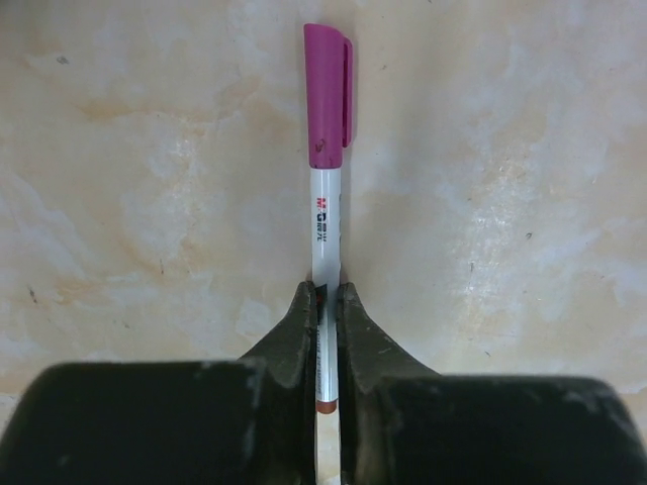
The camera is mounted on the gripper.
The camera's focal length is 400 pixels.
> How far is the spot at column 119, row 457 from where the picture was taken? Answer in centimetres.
about 3.0 cm
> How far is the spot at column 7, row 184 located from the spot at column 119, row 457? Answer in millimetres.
about 154 mm
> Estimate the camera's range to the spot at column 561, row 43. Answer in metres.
about 0.121 m
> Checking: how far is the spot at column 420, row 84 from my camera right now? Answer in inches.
about 5.0 in
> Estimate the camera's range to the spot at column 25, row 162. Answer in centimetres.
about 13.8 cm
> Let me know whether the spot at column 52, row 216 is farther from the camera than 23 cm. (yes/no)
no
